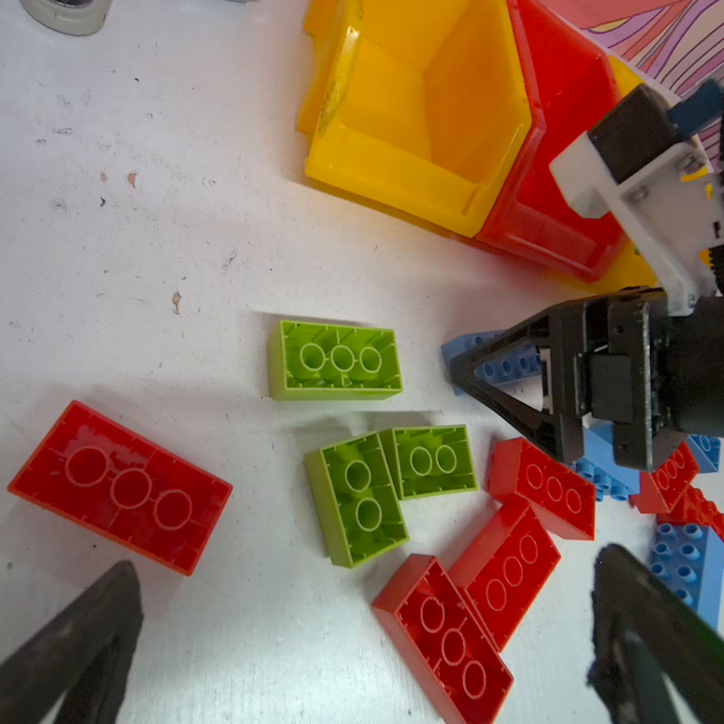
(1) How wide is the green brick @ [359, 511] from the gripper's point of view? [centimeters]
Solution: 3.6 centimetres
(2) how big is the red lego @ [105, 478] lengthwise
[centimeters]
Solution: 6.4 centimetres
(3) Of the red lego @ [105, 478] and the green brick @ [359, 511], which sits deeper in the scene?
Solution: The green brick
